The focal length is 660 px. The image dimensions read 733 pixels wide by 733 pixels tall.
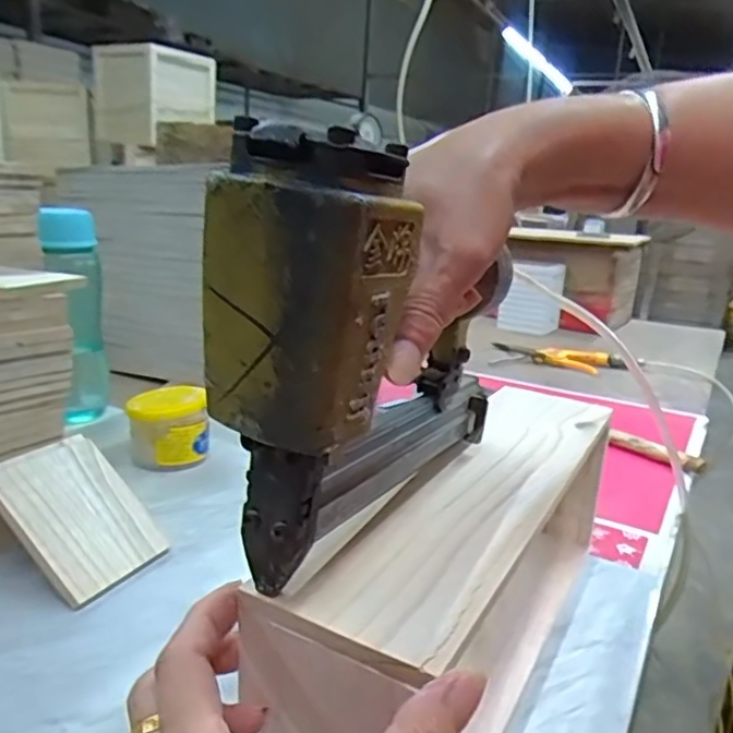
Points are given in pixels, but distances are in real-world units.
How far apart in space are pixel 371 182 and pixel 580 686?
0.34m

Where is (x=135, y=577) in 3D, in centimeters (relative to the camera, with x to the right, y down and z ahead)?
(-16.5, 15.1, 46.9)

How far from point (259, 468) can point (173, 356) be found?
750 mm

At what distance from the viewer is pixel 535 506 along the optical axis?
34.3cm

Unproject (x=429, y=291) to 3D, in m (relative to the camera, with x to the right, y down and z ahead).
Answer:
(0.025, -0.029, 0.259)

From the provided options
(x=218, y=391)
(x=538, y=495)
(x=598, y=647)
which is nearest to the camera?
(x=218, y=391)

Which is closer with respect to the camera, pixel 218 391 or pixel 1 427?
pixel 218 391

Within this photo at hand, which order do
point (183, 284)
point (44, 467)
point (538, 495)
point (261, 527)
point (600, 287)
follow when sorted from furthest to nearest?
point (600, 287) → point (183, 284) → point (44, 467) → point (538, 495) → point (261, 527)

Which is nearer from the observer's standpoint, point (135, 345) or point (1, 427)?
point (1, 427)

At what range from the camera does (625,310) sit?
150.7cm

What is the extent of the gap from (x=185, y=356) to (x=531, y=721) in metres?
0.71

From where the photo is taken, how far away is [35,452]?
1.630 feet

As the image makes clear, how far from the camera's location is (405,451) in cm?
32.6

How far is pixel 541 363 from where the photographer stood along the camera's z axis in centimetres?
118.6

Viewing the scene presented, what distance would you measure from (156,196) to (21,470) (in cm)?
54.5

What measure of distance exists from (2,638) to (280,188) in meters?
0.36

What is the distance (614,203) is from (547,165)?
58mm

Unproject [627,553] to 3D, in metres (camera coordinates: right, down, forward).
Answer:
(0.224, 0.160, 0.562)

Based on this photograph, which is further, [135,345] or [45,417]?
[135,345]

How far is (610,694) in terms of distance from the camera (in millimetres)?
392

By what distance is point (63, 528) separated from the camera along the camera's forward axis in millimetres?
465

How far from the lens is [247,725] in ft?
0.87

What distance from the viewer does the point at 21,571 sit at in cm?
47.1
